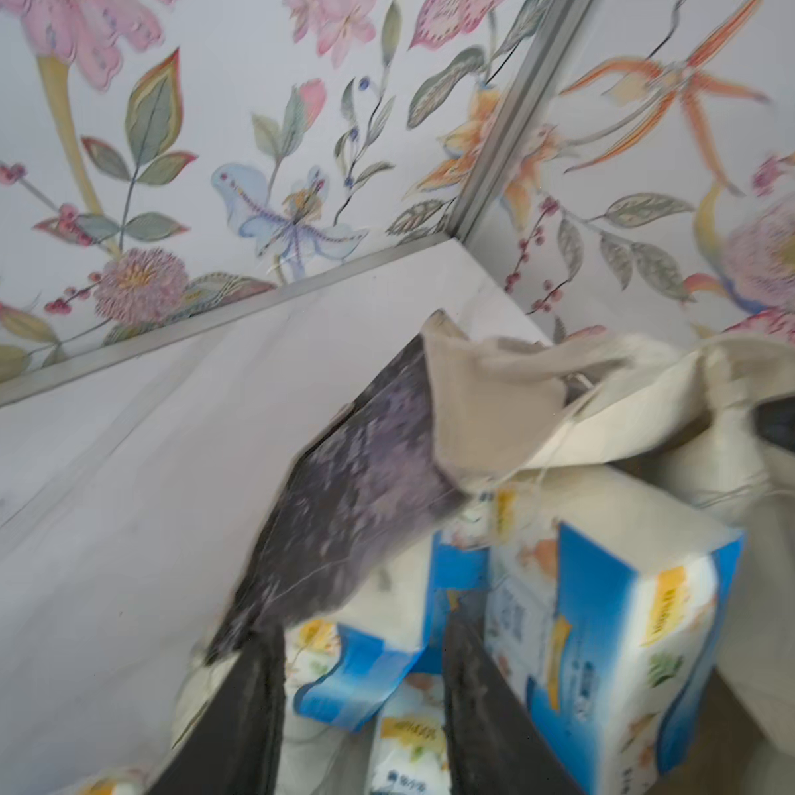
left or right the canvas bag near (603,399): right
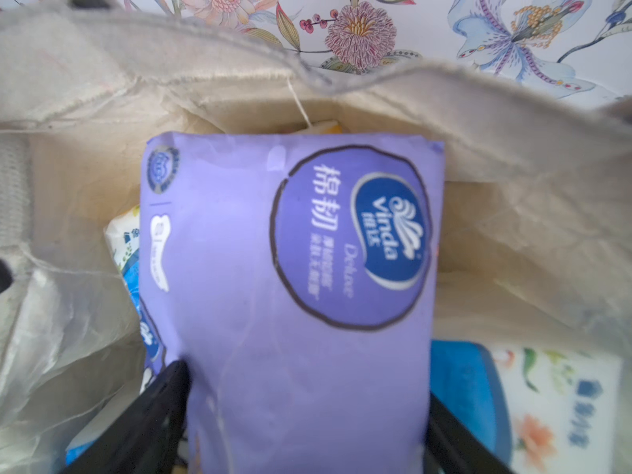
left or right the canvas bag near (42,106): left
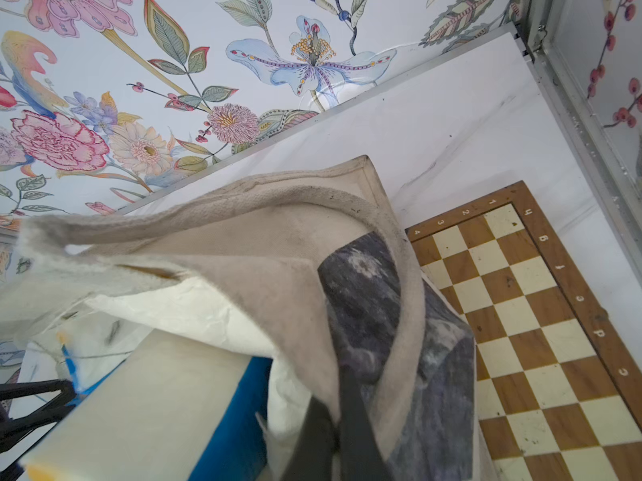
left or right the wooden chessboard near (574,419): right
